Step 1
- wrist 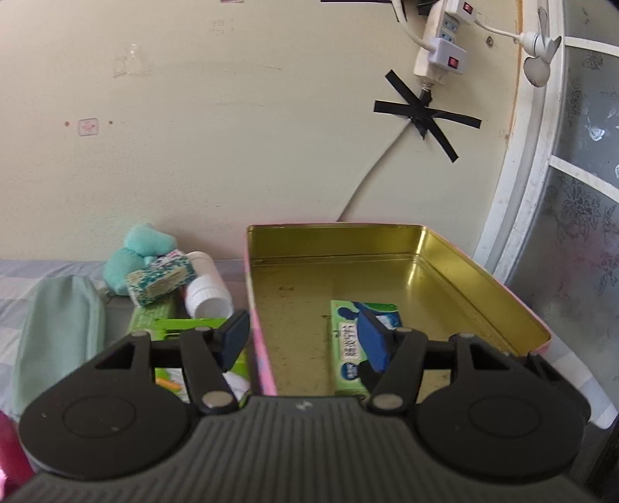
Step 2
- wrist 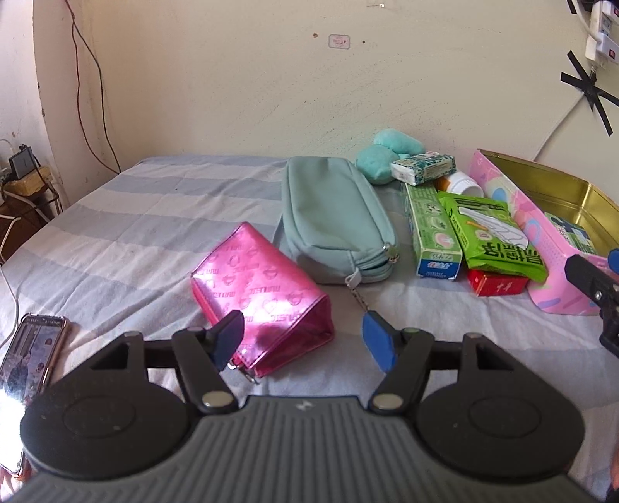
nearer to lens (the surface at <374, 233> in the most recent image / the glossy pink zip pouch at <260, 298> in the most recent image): the glossy pink zip pouch at <260, 298> in the most recent image
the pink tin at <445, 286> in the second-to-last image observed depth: 420 mm
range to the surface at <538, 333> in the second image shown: 182 mm
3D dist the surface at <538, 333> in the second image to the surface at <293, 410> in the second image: 247 mm
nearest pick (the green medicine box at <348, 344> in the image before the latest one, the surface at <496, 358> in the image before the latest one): the surface at <496, 358> in the image before the latest one
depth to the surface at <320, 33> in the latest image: 368 mm
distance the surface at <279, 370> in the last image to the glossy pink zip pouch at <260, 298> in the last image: 51 mm
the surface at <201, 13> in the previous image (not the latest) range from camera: 264 mm
